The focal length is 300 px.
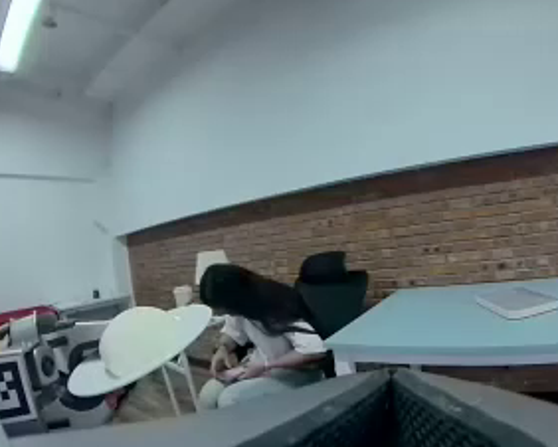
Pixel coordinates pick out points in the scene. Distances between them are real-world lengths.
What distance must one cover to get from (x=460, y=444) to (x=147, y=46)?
365.4cm

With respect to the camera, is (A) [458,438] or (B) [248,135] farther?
(B) [248,135]

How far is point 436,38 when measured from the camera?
1.28 metres

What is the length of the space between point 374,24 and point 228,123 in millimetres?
1278

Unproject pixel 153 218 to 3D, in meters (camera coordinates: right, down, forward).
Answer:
(-1.250, -0.047, 3.110)

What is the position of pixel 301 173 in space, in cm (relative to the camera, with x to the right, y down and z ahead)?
(13.2, -31.1, 186.7)

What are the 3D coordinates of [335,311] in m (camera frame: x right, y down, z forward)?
(0.272, 0.457, 1.508)

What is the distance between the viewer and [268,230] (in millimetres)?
2261

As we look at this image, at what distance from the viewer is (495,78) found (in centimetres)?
108.8

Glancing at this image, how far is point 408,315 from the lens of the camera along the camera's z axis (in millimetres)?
1079

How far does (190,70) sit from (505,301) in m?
3.00

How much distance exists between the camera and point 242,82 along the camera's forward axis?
87.89 inches

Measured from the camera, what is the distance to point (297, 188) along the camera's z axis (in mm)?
1892

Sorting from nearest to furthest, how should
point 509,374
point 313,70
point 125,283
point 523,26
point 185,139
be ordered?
point 523,26, point 509,374, point 313,70, point 185,139, point 125,283

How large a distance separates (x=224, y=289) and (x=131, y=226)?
2.72m

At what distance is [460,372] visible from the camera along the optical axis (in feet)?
4.35

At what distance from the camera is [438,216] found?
143.6 centimetres

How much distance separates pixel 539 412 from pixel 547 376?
1.72 m

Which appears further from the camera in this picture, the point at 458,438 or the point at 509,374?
the point at 509,374

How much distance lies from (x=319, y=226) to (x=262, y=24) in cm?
158.8

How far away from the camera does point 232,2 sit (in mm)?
2353

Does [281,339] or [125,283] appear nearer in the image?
[281,339]

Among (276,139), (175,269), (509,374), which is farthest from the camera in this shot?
(175,269)
